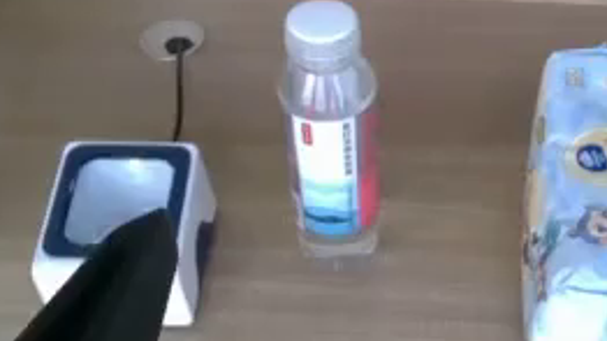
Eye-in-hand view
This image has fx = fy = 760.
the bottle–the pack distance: 181mm
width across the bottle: 52mm
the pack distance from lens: 483mm
